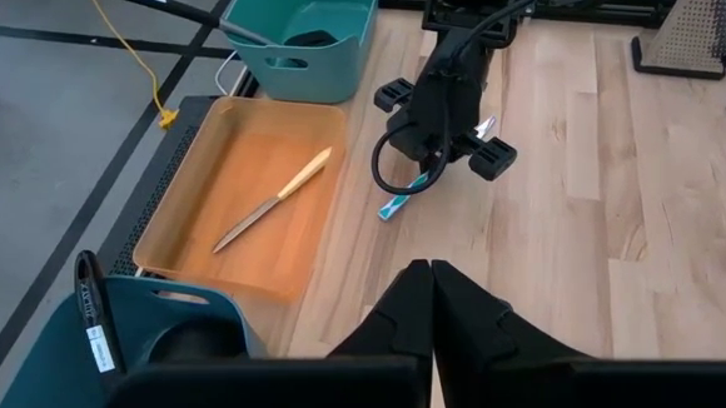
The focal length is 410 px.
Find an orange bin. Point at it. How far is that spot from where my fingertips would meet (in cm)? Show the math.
Where the fingertips would meet: at (431, 282), depth ≈ 11.0 cm
Orange bin: at (260, 138), depth ≈ 59.5 cm
Forward = object depth - fingertip depth = 59.5 - 11.0 = 48.5 cm
Right of the fingertips ≈ -20.6 cm
Down from the fingertips ≈ -12.7 cm
Distance = √(forward² + right² + down²) = √(48.5² + (-20.6)² + (-12.7)²) = 54.2 cm
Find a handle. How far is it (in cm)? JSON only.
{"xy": [317, 164], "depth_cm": 55.0}
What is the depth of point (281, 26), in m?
0.682
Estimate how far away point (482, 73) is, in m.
0.362
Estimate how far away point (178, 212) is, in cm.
50.3
